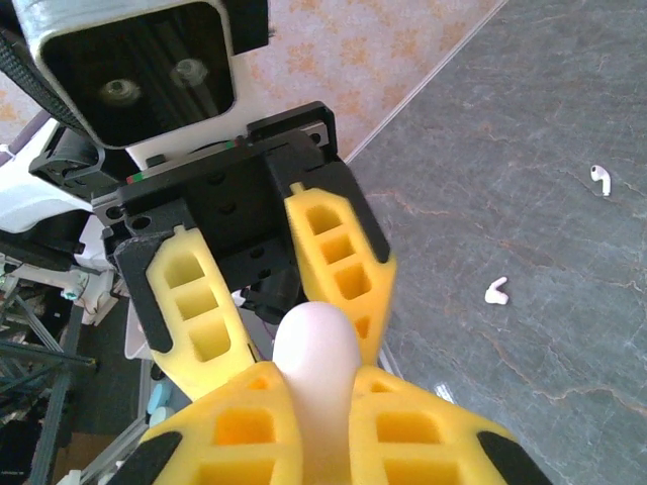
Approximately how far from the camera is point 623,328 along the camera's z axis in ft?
1.10

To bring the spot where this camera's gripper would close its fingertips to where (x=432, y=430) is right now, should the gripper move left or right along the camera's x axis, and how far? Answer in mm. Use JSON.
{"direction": "right", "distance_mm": 18}

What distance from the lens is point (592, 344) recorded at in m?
0.35

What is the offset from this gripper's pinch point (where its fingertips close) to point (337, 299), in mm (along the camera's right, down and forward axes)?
(3, -17, 27)

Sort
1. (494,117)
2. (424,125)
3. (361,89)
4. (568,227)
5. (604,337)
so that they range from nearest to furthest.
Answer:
1. (604,337)
2. (568,227)
3. (494,117)
4. (424,125)
5. (361,89)

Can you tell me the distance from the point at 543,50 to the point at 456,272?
1.063ft

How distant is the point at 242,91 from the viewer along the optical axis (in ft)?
0.44

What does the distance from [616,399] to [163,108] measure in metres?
0.39

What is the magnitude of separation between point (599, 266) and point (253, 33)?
1.265 ft

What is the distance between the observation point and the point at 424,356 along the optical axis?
455mm

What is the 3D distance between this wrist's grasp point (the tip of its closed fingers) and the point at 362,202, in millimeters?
66

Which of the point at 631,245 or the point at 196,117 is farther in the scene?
the point at 631,245

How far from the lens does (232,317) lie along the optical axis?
0.11 meters

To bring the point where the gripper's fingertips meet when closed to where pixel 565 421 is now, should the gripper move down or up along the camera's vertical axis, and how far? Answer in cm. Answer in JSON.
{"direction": "down", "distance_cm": 12.2}

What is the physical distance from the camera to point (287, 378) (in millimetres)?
85

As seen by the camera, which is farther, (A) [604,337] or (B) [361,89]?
(B) [361,89]

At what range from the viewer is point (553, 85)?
1.592 feet

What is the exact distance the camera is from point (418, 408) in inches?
2.79

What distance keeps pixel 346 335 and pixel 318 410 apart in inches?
0.70

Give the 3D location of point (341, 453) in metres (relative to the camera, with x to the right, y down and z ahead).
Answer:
(0.003, 0.044, 0.082)

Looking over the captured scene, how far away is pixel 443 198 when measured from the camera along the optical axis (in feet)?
1.74

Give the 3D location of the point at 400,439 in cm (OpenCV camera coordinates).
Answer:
(1.3, 3.6, 7.1)

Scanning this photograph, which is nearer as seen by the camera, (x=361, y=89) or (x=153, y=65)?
(x=153, y=65)

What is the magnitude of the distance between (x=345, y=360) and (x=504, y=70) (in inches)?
23.12

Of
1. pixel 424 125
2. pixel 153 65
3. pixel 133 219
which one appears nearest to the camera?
pixel 153 65

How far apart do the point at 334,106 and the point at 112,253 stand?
0.65 metres

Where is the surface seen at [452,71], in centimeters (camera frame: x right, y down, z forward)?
(19.9, -26.8, 62.8)
